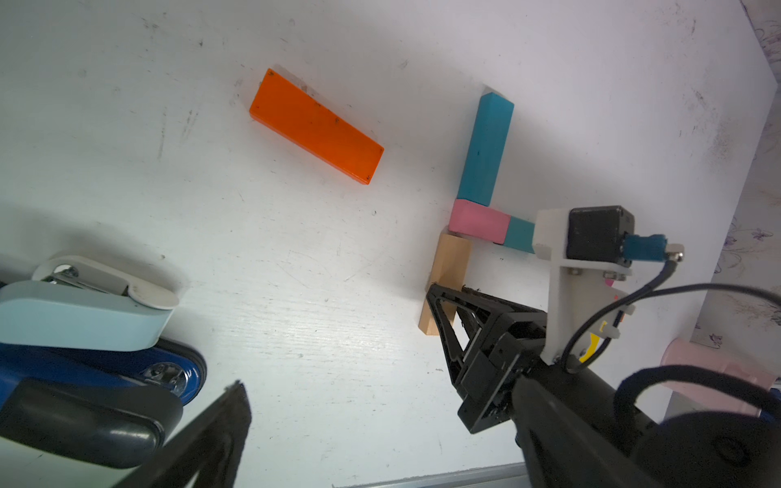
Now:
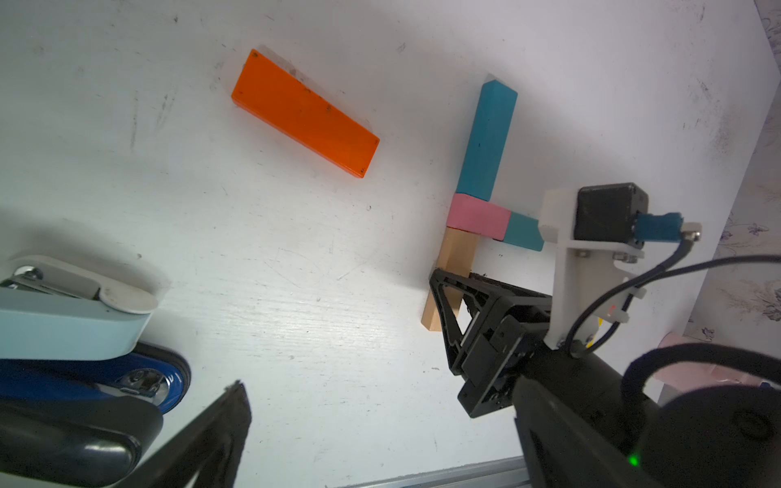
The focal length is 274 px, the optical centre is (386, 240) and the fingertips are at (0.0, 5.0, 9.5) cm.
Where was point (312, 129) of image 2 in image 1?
[321, 140]
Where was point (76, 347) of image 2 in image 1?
[108, 338]
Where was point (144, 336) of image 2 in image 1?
[165, 332]
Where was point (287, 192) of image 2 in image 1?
[298, 198]
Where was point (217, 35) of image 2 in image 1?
[237, 56]
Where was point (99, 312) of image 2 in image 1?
[127, 306]
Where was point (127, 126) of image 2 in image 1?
[156, 138]
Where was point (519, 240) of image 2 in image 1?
[519, 245]
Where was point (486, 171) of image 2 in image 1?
[485, 177]
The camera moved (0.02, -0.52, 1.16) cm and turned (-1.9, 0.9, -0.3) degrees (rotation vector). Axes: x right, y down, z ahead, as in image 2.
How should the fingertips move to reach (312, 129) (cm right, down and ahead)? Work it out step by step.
Match in image 1: (321, 140)
Lens distortion: small
Corrected for the turn = (321, 140) rotated by (1.9, -0.9, 0.3) degrees = (316, 129)
Shift in x = 316 - 312 = 4 px, too small to triangulate
Estimated depth ≈ 17.4 cm
Right of the camera ≈ -4.7 cm
Down from the camera ≈ -6.6 cm
From the fingertips = (right, down, depth) - fingertips = (-4.7, -6.6, 17.4) - (0.0, 5.0, 9.5) = (-4.7, -11.6, 7.9) cm
If I closed now, would that point be between the fingertips? no
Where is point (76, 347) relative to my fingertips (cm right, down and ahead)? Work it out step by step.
Match in image 1: (108, 338)
Lens distortion: small
Corrected for the turn = (108, 338) rotated by (1.9, -0.9, 0.3) degrees = (102, 328)
Shift in x = 102 - 76 = 26 px
Pixels from centre = 102 - 386 = -284 px
Depth = (focal length * move right - pixels from centre * move ahead) / shift = (274 * 0.02 - (-284) * 1.16) / 26 = (5.48 - (-329.44)) / 26 = 334.92 / 26 = 12.9 cm
Right of the camera ≈ -14.7 cm
Down from the camera ≈ 4.7 cm
From the fingertips = (right, down, depth) - fingertips = (-14.7, 4.7, 12.9) - (0.0, 5.0, 9.5) = (-14.7, -0.3, 3.4) cm
If I closed now, would that point be between the fingertips? no
